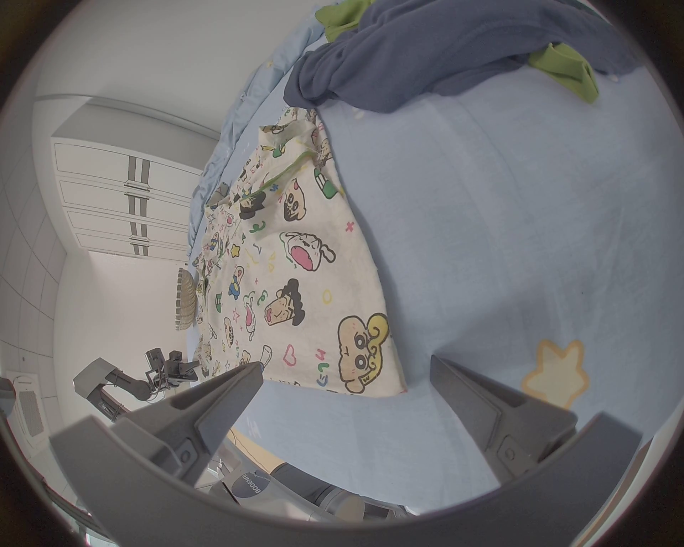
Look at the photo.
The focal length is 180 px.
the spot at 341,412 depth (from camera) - 11 centimetres
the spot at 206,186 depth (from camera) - 74 centimetres
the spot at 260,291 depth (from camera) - 21 centimetres
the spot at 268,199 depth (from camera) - 21 centimetres
